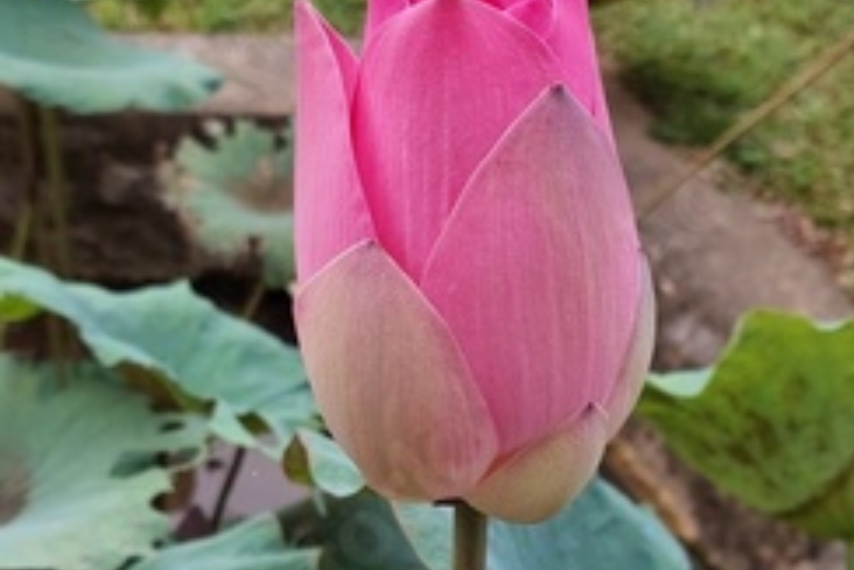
Estimate how far from the lens the pink petal near <540, 271> is.
20.8 inches
Does the spot at pixel <344, 302> or the spot at pixel <834, 375> sit farther from the camera?
The spot at pixel <834, 375>
Where along the depth axis is the pink lotus flower bud near <470, 239>, counting from the camera?
20.6 inches
Does the spot at pixel <397, 159> sit beyond the 33 inches mark from the camera? (Y/N)
N
How far back from the lens is the spot at pixel <421, 326>?
20.7 inches
If I drew a straight line from the pink petal near <540, 271> to the pink lotus flower bud near <470, 239>, how long would it be?
0.6 inches
